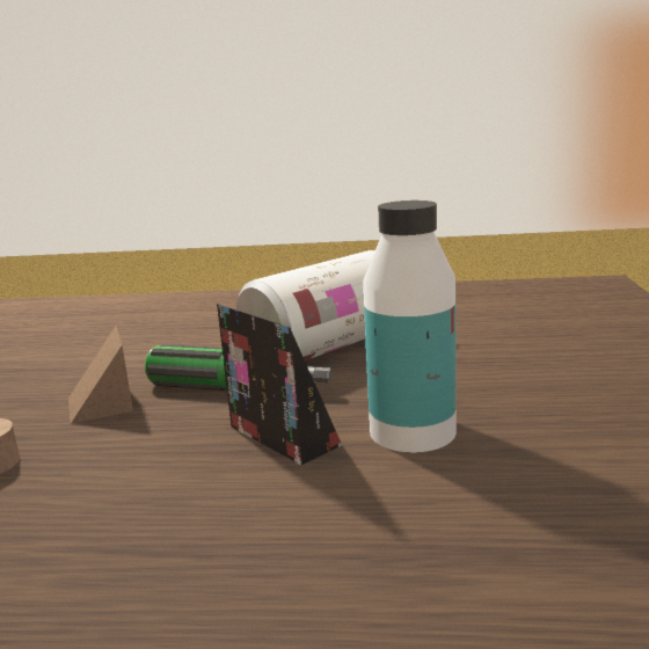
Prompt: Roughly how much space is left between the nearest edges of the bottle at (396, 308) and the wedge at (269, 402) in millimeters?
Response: 18

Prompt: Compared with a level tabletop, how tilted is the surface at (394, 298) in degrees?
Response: 90

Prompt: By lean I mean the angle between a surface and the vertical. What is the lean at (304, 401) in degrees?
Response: 0

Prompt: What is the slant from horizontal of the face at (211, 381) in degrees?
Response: 68

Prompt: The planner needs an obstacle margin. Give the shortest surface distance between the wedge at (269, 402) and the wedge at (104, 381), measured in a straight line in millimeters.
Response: 74

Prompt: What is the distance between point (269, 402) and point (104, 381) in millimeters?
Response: 123

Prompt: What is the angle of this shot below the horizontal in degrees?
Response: 18

